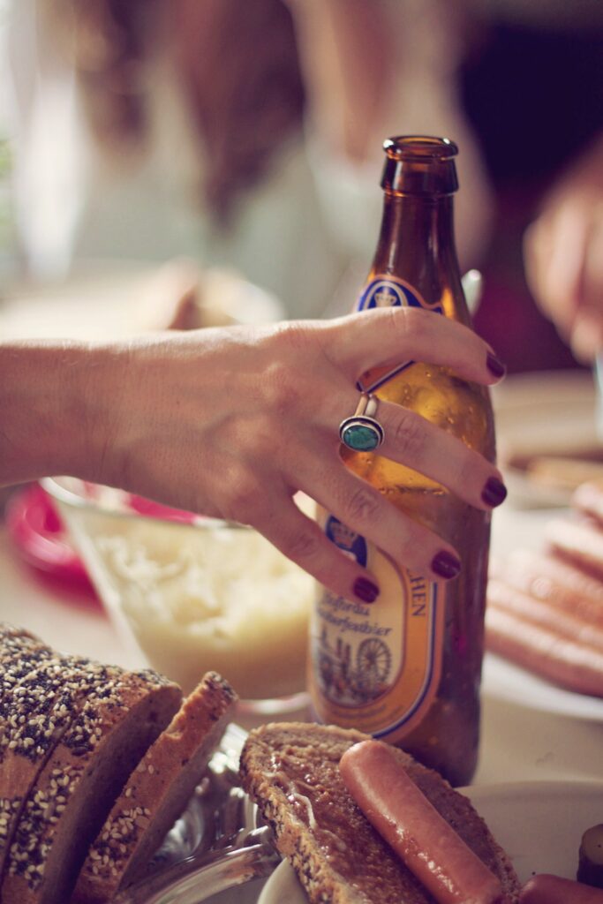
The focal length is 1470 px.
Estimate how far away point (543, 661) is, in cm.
66.3
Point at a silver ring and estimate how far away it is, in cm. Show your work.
Pixel: (363, 426)
Opposite edges: (357, 451), (370, 393)
Apparent size = √((370 − 357)² + (451 − 393)²) = 59 px
True size ≈ 2.1 cm
Distance = focal length × true size ÷ apparent size = 1470 × 2.1 ÷ 59 = 52.3 cm
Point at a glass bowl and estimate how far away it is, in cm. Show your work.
Pixel: (193, 594)
Opposite edges: (44, 480), (305, 678)
Apparent size = √((305 − 44)² + (678 − 480)²) = 328 px
True size ≈ 14.9 cm
Distance = focal length × true size ÷ apparent size = 1470 × 14.9 ÷ 328 = 66.8 cm
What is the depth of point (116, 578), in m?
0.676
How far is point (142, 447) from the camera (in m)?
0.559
